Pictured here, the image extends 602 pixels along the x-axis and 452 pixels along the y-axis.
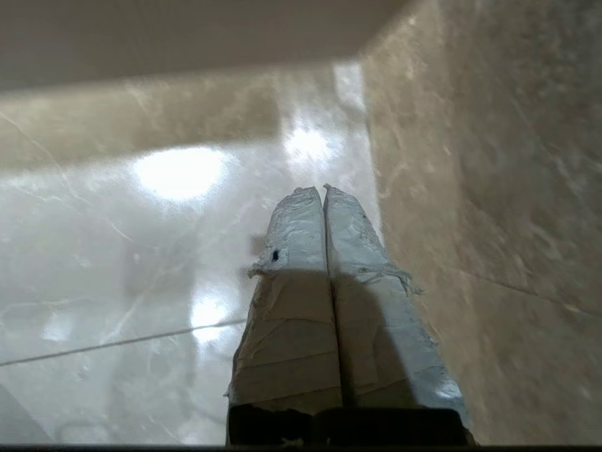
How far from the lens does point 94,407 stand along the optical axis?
1.693 feet

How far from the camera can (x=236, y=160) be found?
1.746 feet

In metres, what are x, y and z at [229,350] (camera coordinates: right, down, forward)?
(-0.092, 0.160, 0.549)

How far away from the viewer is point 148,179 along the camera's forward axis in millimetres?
513

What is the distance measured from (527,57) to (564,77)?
0.032 metres

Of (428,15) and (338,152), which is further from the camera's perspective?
(338,152)

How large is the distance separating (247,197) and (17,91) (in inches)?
11.32

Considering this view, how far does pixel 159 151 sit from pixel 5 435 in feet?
1.281

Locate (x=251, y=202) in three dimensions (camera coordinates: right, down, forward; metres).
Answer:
(-0.062, -0.029, 0.539)

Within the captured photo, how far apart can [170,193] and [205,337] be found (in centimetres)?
18.5

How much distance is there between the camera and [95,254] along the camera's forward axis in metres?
0.504

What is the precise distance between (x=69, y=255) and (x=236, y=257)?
19.7 cm

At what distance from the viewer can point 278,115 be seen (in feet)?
1.775

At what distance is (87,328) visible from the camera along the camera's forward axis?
1.665 ft

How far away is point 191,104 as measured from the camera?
0.518m

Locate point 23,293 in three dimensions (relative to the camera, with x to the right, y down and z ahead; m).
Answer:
(-0.326, 0.079, 0.490)

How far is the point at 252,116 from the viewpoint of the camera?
53.5 cm

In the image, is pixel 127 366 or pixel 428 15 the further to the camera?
pixel 127 366

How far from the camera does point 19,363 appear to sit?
494 mm

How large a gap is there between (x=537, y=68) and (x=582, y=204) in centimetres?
8.5
